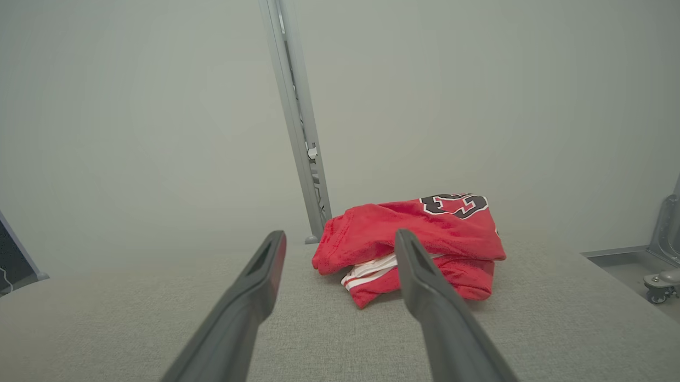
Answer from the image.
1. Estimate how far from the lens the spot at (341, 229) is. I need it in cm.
38.6
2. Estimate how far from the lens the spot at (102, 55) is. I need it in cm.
63.4
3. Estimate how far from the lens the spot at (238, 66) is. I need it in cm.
64.6
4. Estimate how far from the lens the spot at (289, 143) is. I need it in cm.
71.1
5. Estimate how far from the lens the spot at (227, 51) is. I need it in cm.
63.5
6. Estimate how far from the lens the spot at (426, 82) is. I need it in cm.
65.0
